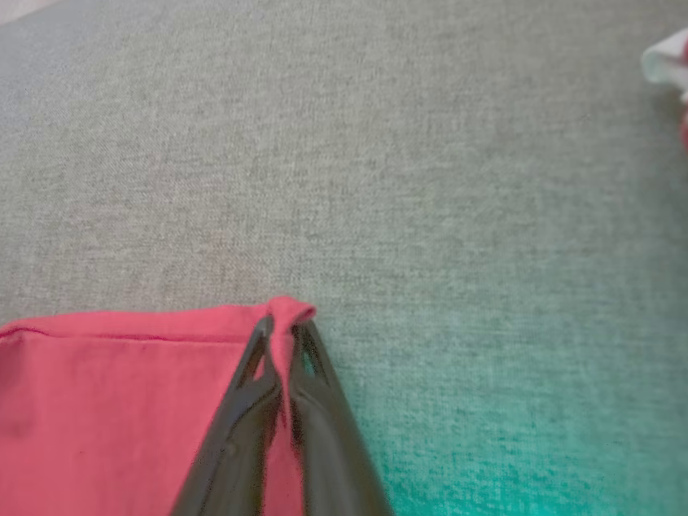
Say whether the red hem at column 290, row 307 is located less than 0.054 meters from the camera that shot this.
A) Yes
B) No
B) No
Is point column 254, row 327 less than 0.13 meters from the camera?
A) Yes
B) No
A) Yes
Distance of point column 31, row 133 from the lens?
A) 0.158 meters
B) 0.395 meters
C) 0.250 meters
A) 0.158 meters
Point column 178, row 1 is it farther from camera than point column 564, row 292?
A) Yes
B) No
A) Yes
Need depth of point column 273, row 308 from the camera.
A) 0.205 meters
B) 0.100 meters
B) 0.100 meters
